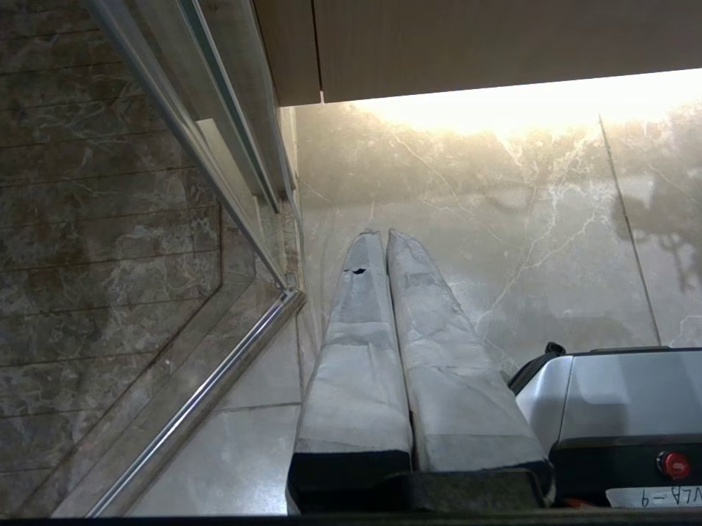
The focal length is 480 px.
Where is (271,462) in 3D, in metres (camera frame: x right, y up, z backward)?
(-0.115, -0.287, -0.680)

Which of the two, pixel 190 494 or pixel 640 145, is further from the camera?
pixel 640 145

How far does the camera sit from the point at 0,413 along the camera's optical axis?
680 millimetres

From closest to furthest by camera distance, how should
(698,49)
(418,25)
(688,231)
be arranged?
(418,25) < (698,49) < (688,231)

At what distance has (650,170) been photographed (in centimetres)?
83.0

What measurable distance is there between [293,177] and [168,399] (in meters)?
0.396

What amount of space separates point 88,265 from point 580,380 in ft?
2.324

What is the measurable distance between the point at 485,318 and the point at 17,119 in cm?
85.8

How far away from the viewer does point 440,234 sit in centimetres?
79.4

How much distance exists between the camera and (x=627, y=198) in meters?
0.814

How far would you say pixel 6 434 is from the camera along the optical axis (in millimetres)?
672

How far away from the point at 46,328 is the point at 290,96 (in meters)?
0.506

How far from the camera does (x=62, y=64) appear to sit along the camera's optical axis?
851 millimetres

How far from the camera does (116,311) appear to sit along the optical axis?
723 mm

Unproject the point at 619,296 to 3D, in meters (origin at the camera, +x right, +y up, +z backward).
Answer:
(0.425, -0.053, -0.767)

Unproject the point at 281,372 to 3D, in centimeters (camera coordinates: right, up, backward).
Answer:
(-10.7, -16.6, -72.3)

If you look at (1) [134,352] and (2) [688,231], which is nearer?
(1) [134,352]

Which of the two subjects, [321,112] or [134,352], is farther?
[321,112]

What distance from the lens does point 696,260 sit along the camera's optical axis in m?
0.787

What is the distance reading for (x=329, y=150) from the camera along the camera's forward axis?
0.838 meters

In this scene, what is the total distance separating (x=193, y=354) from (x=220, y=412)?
0.094m

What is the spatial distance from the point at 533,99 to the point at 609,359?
52.8cm

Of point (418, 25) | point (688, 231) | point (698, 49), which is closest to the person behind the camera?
point (418, 25)
